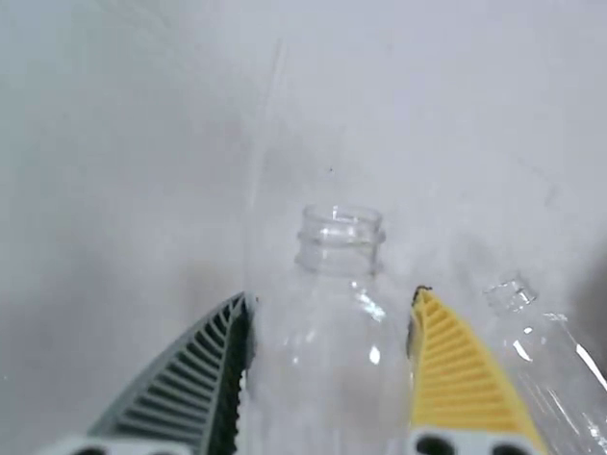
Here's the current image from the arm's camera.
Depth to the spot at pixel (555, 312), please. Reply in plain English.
Close to 20.9 centimetres.

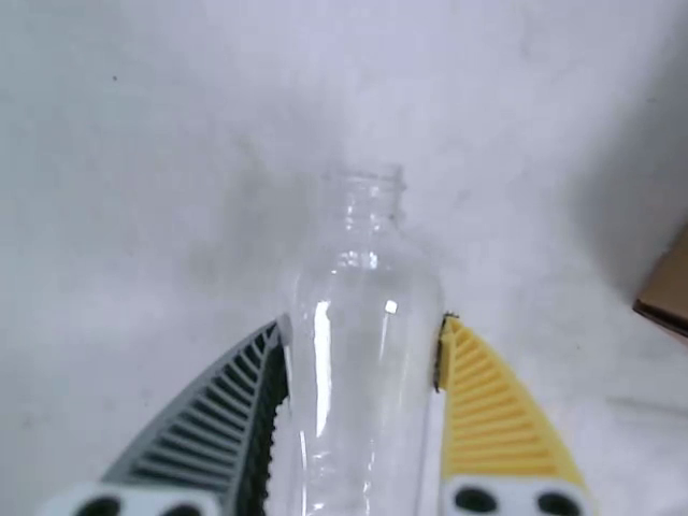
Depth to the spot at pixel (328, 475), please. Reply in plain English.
Close to 14.1 centimetres.

